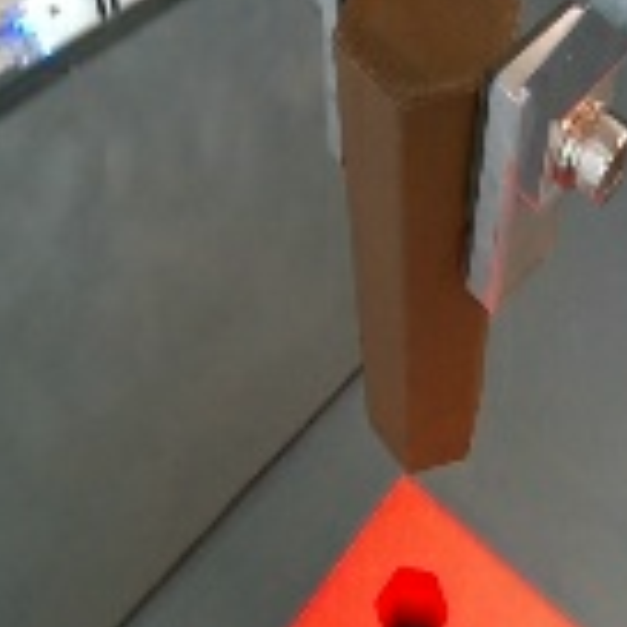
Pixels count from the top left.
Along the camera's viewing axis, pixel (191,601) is 42 cm out.
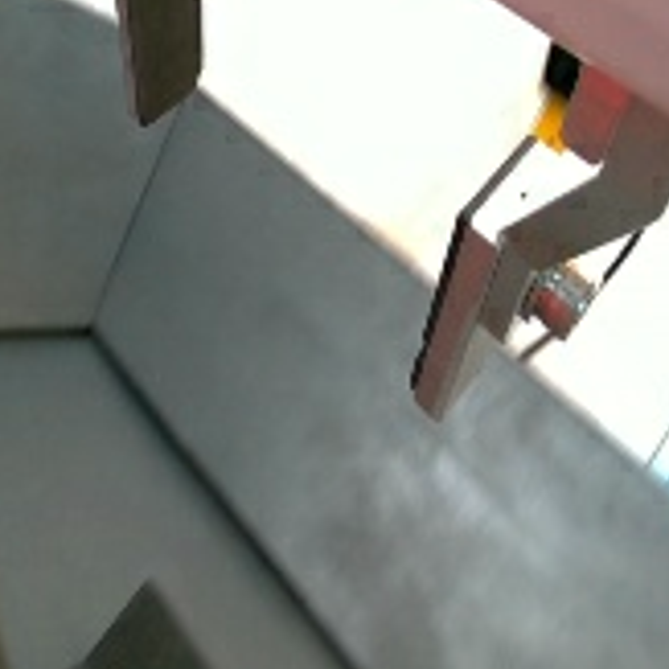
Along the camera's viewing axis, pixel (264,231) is 52 cm out.
